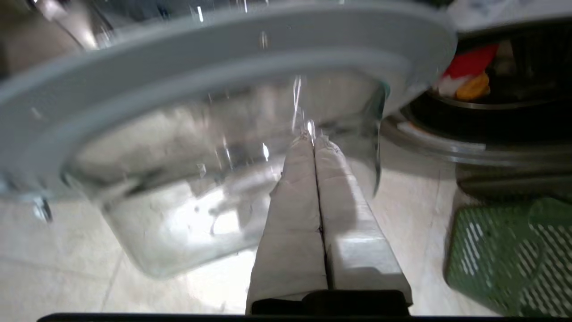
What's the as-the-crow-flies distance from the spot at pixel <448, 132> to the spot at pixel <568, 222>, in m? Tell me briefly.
I'd say 0.366 metres.
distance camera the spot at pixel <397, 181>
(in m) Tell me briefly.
Maybe 1.090 metres.
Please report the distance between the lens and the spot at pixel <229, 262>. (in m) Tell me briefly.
Maybe 0.945 metres.
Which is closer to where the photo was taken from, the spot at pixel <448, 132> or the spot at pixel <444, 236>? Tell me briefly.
The spot at pixel <448, 132>.
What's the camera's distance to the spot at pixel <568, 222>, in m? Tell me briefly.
0.706 metres.
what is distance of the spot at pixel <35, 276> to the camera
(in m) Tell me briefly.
About 0.855 metres.
